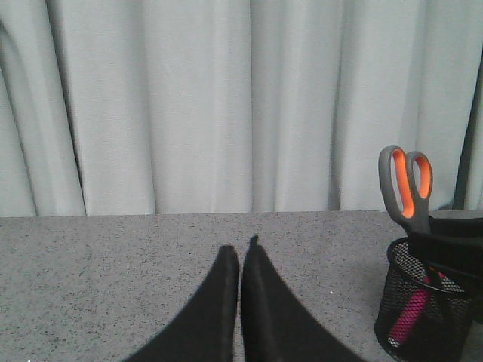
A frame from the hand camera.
Q1. Could you tell me how long the scissors at column 413, row 218 is in the real world (cm)?
A1. 7.2

Q2. Tell me the distance between the camera and the scissors at column 413, row 218. Report lengths in cm.
A2. 33.5

